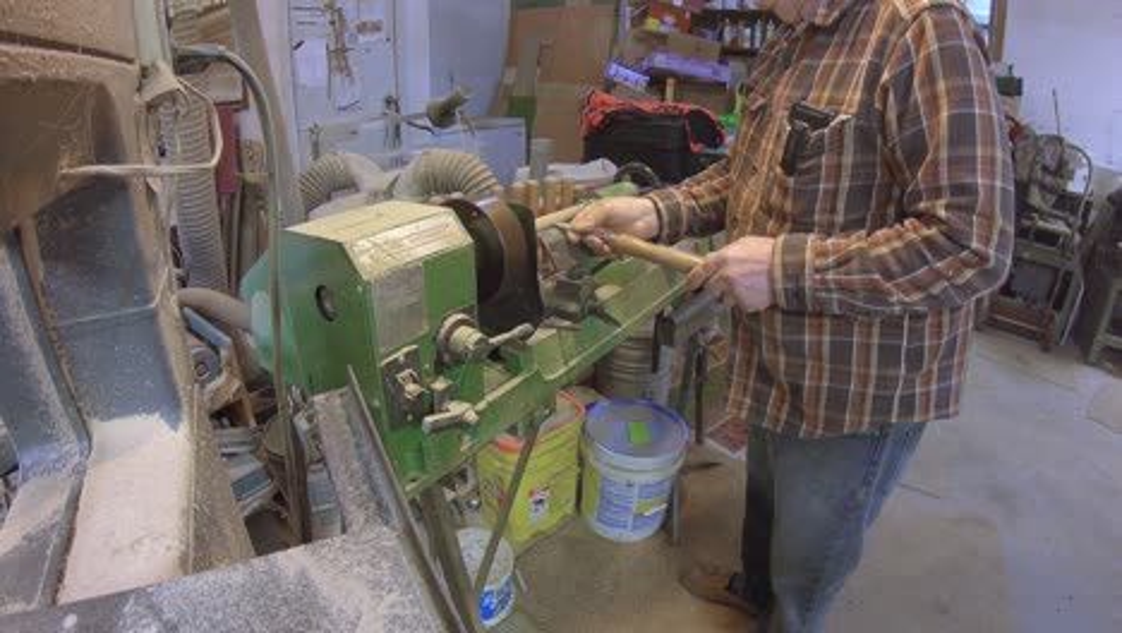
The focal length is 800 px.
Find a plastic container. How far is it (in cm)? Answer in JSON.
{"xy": [538, 475], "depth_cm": 197.4}
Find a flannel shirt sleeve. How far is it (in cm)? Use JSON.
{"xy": [931, 188], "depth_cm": 108.2}
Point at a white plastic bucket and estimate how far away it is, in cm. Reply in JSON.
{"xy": [629, 466], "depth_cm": 192.6}
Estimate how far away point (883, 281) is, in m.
1.119
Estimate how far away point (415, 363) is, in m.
1.106
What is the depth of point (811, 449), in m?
1.331
